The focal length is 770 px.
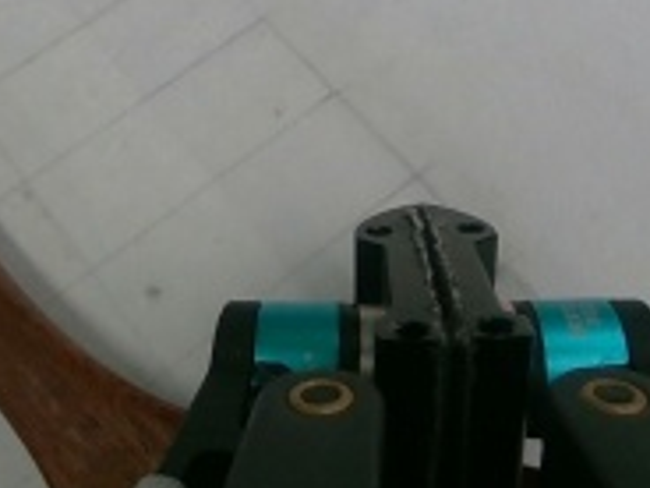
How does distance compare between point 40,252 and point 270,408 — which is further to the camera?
point 40,252

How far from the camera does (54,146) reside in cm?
12.3

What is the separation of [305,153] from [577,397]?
6.6 centimetres

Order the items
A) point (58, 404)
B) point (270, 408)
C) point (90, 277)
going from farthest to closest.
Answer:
point (90, 277), point (58, 404), point (270, 408)

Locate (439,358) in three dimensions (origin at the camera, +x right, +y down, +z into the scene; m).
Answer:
(0.011, 0.011, 0.071)

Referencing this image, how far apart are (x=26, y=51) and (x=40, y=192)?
0.089 ft

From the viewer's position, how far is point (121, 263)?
0.116 metres

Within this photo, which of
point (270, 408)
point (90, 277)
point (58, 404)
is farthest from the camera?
point (90, 277)

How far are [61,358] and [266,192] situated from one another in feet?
0.127

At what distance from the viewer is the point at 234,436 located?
71mm

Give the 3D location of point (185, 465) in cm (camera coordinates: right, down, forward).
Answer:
(-1.3, 2.0, 6.9)

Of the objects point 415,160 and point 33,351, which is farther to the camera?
point 415,160

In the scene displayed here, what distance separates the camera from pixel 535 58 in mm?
125

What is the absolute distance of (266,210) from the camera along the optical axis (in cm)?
11.8

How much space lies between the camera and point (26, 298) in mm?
111

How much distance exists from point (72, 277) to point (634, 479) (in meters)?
0.085

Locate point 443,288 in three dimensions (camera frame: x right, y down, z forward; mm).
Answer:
(12, 5, 80)

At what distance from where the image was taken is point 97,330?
0.368ft

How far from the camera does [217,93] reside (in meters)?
0.125

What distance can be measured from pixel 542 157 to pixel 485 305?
0.051 meters

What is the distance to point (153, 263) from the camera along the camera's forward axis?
115 millimetres

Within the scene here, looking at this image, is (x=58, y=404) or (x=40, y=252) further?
(x=40, y=252)

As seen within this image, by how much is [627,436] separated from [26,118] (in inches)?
4.08
